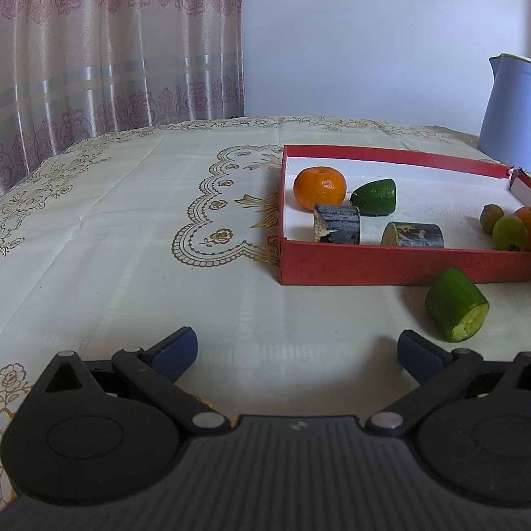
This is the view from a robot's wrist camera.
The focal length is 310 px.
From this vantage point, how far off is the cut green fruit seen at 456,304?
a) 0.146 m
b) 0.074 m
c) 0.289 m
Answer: a
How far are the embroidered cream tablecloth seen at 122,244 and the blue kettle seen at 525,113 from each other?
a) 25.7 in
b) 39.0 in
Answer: a
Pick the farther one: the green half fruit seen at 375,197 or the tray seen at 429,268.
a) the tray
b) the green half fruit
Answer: b
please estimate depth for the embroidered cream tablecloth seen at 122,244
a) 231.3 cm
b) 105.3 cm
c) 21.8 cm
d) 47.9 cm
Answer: c
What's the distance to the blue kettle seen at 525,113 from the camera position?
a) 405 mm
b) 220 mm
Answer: a
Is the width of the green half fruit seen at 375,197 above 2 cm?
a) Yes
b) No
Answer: a
